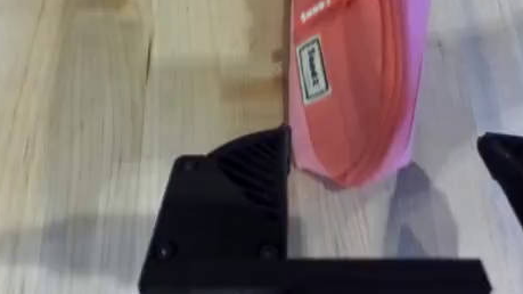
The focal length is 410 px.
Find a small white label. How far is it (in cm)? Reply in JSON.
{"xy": [312, 71], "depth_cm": 23.7}
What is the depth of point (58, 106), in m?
0.241
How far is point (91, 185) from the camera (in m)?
0.230
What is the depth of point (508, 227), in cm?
27.9
